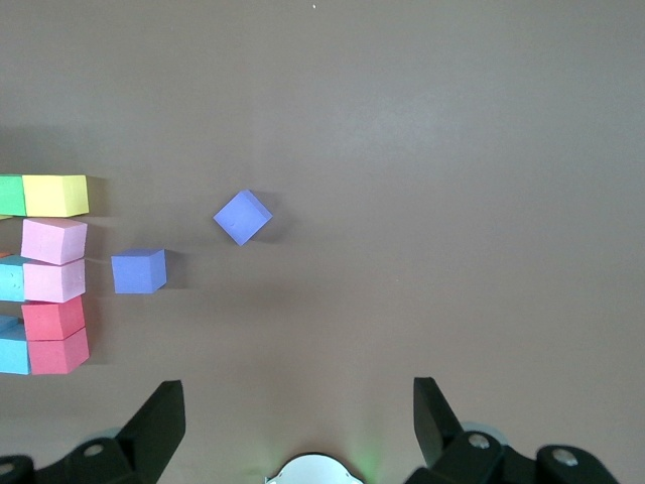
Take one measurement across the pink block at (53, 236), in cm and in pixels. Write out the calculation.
Actual size ~ 7.2 cm
Edges: (52, 263), (55, 218)
Size in the image = sqrt((55 - 52)**2 + (263 - 218)**2) = 45 px
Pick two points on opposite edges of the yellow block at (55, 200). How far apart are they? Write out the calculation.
Actual size ~ 6.1 cm
Edges: (55, 175), (55, 216)
Size in the image = 216 - 175 = 41 px
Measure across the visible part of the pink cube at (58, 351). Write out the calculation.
Actual size ~ 5.6 cm
Edges: (56, 340), (64, 373)
Size in the image = sqrt((64 - 56)**2 + (373 - 340)**2) = 34 px
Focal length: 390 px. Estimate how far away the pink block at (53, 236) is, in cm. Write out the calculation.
Depth = focal length * actual size / size in the image = 390 * 7.2 / 45 = 62.4 cm
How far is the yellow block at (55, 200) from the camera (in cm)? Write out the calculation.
Depth = focal length * actual size / size in the image = 390 * 6.1 / 41 = 58.0 cm
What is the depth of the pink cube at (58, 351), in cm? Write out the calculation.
Depth = focal length * actual size / size in the image = 390 * 5.6 / 34 = 64.2 cm
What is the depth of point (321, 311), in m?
0.680
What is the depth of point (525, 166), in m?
0.630
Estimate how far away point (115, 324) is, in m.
0.688
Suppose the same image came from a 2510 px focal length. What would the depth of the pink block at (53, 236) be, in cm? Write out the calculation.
Depth = focal length * actual size / size in the image = 2510 * 7.2 / 45 = 401.6 cm
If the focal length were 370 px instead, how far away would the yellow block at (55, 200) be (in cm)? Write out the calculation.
Depth = focal length * actual size / size in the image = 370 * 6.1 / 41 = 55.0 cm
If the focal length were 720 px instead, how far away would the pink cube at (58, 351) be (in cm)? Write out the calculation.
Depth = focal length * actual size / size in the image = 720 * 5.6 / 34 = 118.6 cm
